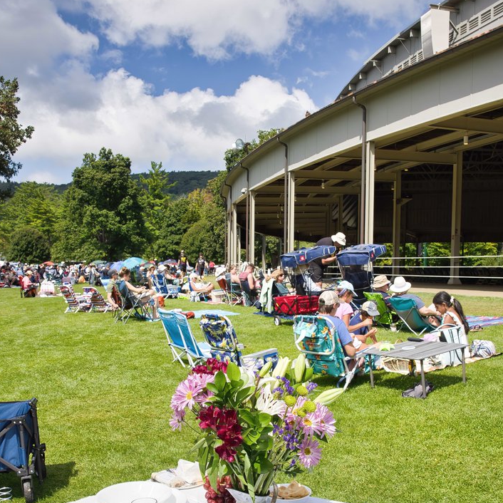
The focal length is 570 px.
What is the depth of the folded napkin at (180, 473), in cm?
282.8
